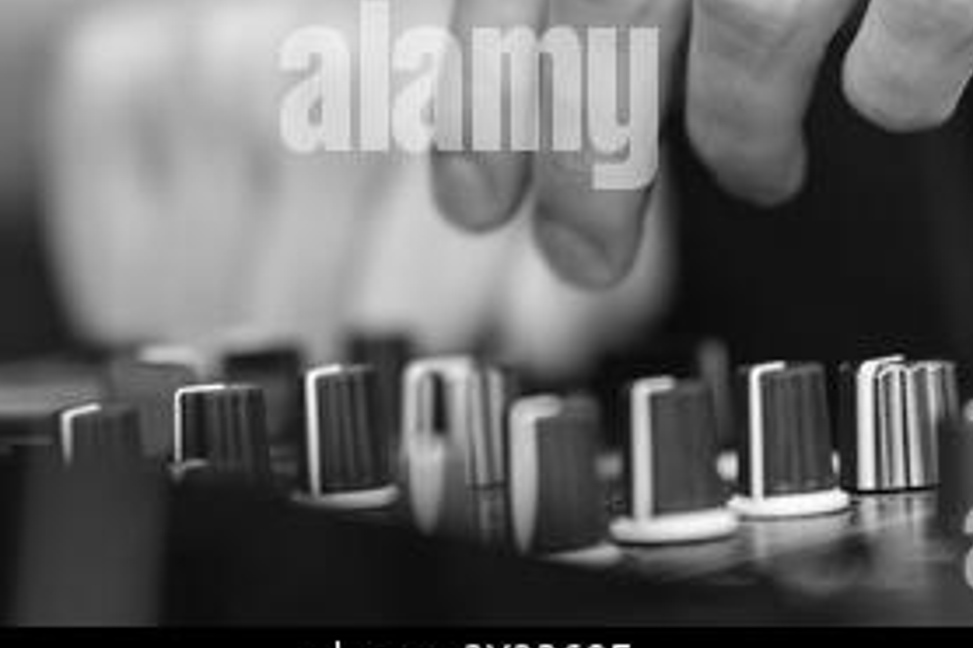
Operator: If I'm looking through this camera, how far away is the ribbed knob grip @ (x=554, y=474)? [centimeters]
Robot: ~38.4 cm
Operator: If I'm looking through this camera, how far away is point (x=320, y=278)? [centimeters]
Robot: ~55.7 cm
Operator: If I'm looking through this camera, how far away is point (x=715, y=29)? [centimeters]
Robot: ~41.0 cm
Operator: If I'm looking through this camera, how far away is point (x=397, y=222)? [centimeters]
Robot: ~55.2 cm
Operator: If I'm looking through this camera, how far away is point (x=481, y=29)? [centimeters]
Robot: ~44.2 cm
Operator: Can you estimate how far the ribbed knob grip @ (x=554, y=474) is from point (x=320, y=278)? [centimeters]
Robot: ~17.7 cm
